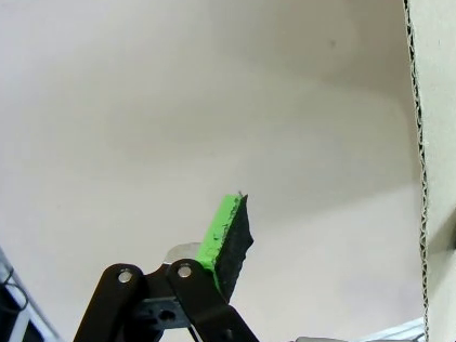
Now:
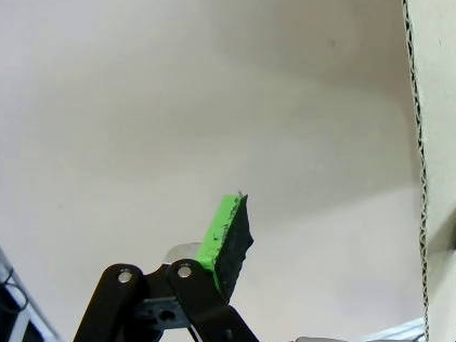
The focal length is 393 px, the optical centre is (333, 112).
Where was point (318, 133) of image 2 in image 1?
[318, 134]
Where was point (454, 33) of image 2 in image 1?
[455, 36]
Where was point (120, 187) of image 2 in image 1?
[120, 188]
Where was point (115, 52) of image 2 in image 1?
[115, 53]
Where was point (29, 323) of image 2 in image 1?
[29, 323]
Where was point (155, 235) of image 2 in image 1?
[155, 235]
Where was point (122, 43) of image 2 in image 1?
[122, 44]
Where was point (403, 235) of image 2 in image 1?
[403, 235]
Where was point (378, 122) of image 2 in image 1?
[378, 123]
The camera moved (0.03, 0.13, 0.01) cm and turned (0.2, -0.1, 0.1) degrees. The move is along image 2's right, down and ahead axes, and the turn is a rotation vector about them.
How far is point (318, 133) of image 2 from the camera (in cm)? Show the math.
In image 1: (318, 134)
Lens distortion: small
With the camera's turn undone = (318, 134) rotated by (-0.2, 0.1, -0.1) degrees = (319, 135)
Parallax in y = 135 - 133 = 2 px, too small to triangulate
Depth by eye ~ 29.8 cm
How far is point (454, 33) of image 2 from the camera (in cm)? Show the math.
In image 1: (455, 36)
Lens distortion: too large to triangulate
Depth by eye ~ 12.3 cm
